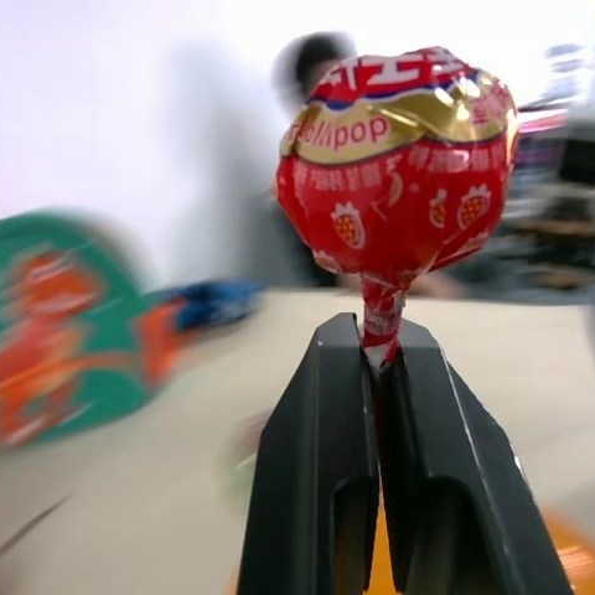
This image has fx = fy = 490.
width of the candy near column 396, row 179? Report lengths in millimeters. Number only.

35

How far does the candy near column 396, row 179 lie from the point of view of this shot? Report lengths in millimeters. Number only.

67

